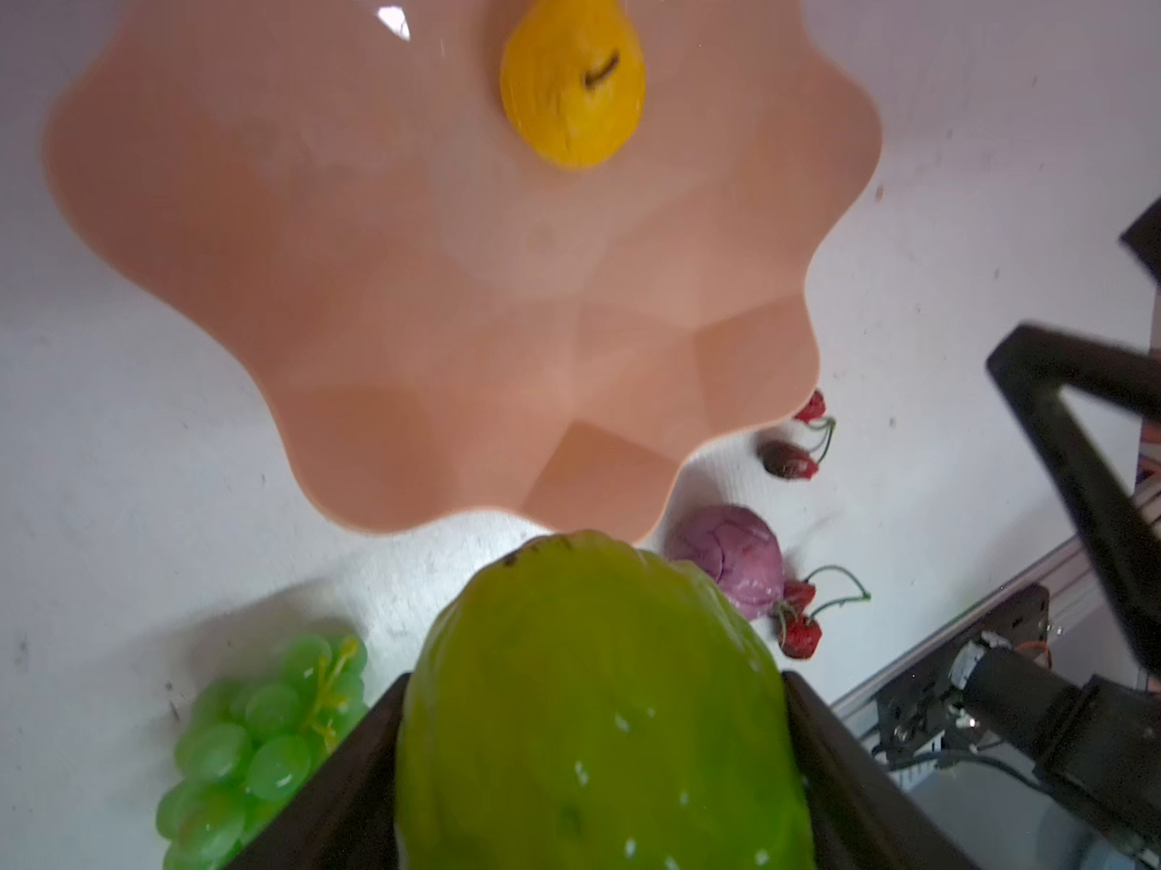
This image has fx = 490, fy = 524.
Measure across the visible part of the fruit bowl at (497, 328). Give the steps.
True span ≈ 23.1 cm
Opposite edges: (118, 270), (805, 270)
Apparent span = 805 − 118 = 687 px
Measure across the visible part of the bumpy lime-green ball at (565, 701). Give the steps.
True span ≈ 5.8 cm
Opposite edges: (405, 701), (784, 701)
Apparent span = 784 − 405 = 379 px
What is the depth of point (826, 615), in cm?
34.0
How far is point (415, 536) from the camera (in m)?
0.223
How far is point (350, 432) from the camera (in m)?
0.158
